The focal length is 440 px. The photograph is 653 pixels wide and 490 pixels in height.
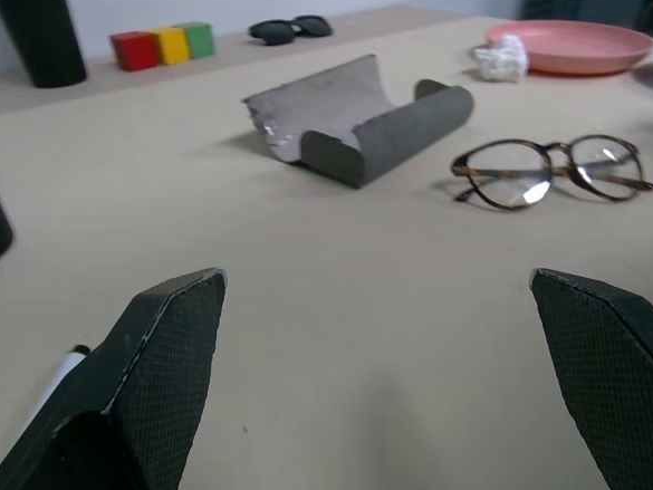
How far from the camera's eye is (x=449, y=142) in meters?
0.342

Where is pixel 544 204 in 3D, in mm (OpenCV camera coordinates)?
(131, -24, 262)

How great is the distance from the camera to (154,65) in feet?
1.928

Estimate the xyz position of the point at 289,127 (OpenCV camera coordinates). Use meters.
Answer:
(-0.029, -0.091, 0.347)

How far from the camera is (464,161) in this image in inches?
10.88

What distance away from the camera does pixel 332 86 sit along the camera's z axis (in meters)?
0.373

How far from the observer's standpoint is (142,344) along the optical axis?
0.065 metres

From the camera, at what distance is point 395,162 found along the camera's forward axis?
1.009 ft

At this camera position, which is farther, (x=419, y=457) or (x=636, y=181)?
(x=636, y=181)

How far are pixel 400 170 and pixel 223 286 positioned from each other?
0.226 meters

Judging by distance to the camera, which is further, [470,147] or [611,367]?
[470,147]

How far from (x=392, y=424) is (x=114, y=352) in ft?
0.362

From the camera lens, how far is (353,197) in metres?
0.277

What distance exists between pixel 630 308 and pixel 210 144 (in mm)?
328

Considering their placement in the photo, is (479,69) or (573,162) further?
(479,69)

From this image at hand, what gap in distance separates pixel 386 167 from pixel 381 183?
1.6 centimetres

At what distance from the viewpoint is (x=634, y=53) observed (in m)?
0.475
